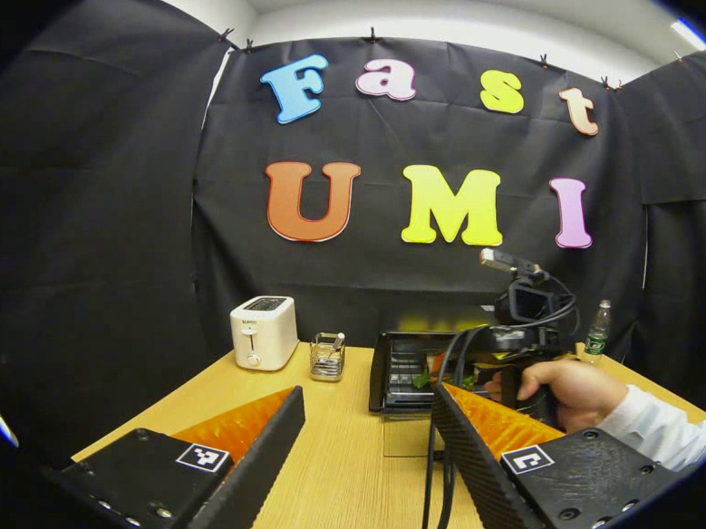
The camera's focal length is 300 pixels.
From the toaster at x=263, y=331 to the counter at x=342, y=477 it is 384mm.
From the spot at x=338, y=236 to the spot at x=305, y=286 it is 197mm.
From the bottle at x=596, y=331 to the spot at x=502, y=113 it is 865mm.
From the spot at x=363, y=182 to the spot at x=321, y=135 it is 235mm.
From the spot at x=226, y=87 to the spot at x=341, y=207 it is 705mm.
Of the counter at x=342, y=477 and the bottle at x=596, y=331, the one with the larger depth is the bottle.
